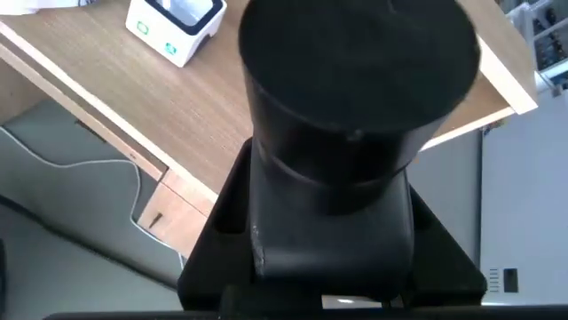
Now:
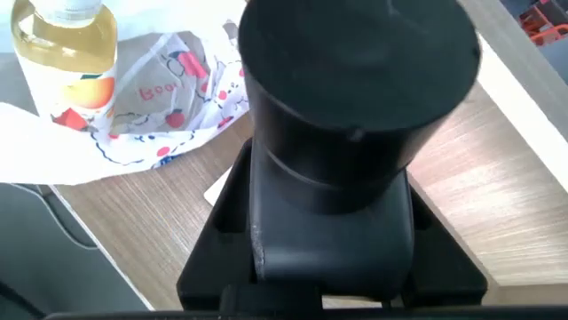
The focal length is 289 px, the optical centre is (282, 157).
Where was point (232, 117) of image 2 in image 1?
out of view
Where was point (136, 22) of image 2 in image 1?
out of view
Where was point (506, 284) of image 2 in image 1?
hidden
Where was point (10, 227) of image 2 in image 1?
out of view
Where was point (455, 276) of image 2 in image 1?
on the gripper
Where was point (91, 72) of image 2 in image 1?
out of view
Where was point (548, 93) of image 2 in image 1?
out of view
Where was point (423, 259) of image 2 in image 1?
on the gripper
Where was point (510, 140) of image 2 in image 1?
out of view
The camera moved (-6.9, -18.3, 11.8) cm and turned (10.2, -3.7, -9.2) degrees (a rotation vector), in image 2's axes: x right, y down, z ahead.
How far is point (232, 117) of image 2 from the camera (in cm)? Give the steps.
Same point in image 1: out of view, so can't triangulate
Depth by eye ≈ 35.5 cm
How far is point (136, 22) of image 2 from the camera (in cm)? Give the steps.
Same point in image 1: out of view, so can't triangulate
Depth by eye ≈ 36.1 cm
